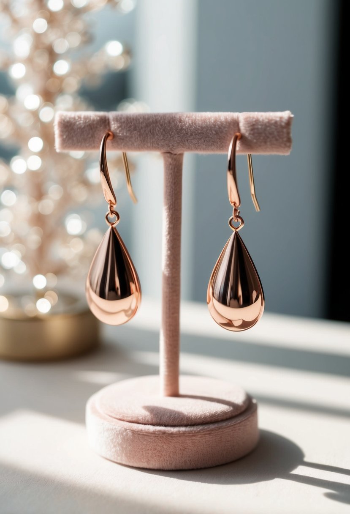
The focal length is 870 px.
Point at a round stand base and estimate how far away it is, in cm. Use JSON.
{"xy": [172, 424], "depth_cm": 21.0}
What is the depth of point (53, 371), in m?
0.28
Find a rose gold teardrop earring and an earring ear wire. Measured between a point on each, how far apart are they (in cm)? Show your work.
Rose gold teardrop earring: at (236, 265), depth ≈ 20.5 cm
Earring ear wire: at (233, 175), depth ≈ 20.2 cm
Offset across the image ≈ 2.1 cm
Depth offset = 20.5 − 20.2 = 0.3 cm
Straight-line distance = √(offset across the image² + depth offset²) = √(2.1² + 0.3²) = 2.1 cm
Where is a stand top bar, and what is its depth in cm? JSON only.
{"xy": [175, 131], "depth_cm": 21.1}
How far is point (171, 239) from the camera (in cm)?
22.3
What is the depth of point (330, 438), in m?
0.23
